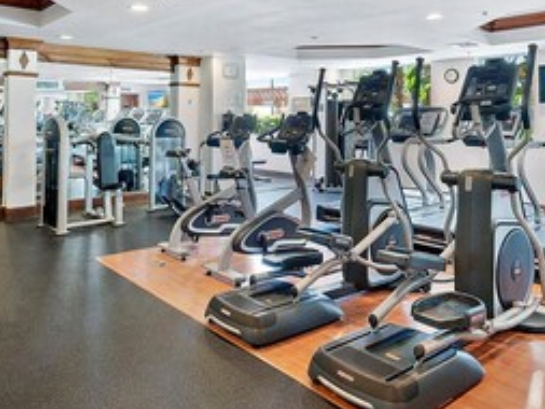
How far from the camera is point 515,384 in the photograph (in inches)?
126

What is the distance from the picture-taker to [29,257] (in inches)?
218

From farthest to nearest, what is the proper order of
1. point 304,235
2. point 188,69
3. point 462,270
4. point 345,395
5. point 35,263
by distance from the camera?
point 188,69 > point 35,263 > point 304,235 > point 462,270 > point 345,395

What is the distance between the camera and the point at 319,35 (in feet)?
22.7

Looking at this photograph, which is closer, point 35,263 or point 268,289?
point 268,289

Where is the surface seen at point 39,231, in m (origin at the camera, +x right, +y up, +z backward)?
(-3.07, -0.30, -6.69)

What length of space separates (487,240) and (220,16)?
11.7ft

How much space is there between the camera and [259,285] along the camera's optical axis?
413cm

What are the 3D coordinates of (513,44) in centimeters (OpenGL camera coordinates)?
(335, 231, -726)

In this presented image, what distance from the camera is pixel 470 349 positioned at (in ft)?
12.0

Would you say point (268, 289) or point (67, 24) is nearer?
point (268, 289)

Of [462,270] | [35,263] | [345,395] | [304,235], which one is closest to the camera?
[345,395]

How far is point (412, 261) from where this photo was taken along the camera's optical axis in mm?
3508

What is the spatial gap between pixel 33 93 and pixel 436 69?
6917 millimetres

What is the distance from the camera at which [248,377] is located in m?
3.21

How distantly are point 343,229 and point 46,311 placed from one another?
2467 millimetres

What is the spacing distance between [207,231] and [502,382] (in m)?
3.41

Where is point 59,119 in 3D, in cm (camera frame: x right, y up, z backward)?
(-275, 112, -635)

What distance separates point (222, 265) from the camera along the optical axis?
493 cm

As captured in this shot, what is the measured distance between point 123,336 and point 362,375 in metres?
1.70

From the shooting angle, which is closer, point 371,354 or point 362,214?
point 371,354

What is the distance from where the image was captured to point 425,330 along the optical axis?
11.9ft

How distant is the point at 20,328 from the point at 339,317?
2.30 m
